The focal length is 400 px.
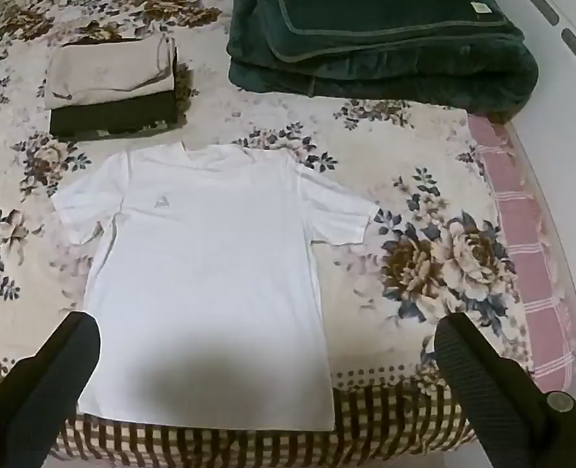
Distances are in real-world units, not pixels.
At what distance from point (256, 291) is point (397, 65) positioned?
58.6cm

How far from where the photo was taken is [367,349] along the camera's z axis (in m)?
0.689

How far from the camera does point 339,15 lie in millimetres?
765

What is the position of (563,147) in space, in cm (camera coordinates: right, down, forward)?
(67.6, -19.1, 79.5)

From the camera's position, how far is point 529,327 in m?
0.725

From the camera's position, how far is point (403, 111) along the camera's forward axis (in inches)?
37.50

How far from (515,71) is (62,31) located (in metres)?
1.303

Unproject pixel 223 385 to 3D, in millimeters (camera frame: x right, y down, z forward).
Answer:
(-105, 256, 635)

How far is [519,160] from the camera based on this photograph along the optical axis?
936 mm

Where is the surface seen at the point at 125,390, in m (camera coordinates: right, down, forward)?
(-0.270, 0.272, 0.607)

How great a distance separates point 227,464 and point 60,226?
0.561 m

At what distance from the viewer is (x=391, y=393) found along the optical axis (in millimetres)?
653

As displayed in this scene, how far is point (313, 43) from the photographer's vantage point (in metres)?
0.774

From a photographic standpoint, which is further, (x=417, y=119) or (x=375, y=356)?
(x=417, y=119)

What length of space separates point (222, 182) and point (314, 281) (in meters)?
0.280

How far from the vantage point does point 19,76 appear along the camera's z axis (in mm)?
903

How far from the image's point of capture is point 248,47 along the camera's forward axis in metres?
0.835

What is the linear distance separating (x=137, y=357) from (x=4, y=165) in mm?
577

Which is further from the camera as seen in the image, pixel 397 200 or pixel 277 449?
pixel 397 200

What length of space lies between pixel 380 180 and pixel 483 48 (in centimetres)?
40.4
